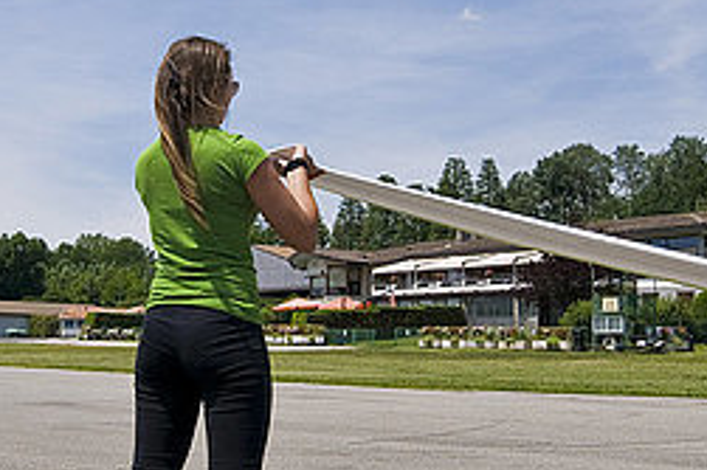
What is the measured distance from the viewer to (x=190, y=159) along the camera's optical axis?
12.1ft

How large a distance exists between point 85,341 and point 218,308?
6765 cm

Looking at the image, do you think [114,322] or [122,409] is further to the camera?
[114,322]

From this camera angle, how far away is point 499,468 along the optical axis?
9.35 m

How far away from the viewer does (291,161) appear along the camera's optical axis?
388 cm

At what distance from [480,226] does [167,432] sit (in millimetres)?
2440

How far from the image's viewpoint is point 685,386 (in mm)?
20978

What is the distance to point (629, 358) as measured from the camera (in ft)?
117

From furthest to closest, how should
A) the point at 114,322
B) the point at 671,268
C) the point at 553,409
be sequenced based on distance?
the point at 114,322
the point at 553,409
the point at 671,268

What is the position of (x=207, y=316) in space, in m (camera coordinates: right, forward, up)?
(-0.49, 3.64, -0.27)

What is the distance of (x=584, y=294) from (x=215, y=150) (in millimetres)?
56612

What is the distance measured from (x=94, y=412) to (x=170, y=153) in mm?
13304

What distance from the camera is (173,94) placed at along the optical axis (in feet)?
12.4

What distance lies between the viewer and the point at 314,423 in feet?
46.5

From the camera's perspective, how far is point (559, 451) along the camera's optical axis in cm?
1060

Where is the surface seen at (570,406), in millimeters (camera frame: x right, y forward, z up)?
(3228, 16863, -2574)

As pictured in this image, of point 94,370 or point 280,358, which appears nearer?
point 94,370

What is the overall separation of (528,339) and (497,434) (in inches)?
1380

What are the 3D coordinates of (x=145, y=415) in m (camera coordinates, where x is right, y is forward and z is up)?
(-0.72, 3.74, -0.62)

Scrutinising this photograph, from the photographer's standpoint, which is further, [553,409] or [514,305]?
[514,305]

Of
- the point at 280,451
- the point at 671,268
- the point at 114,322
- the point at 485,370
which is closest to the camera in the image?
the point at 671,268

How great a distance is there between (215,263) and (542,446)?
8.06m

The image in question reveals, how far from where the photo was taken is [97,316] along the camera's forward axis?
250ft
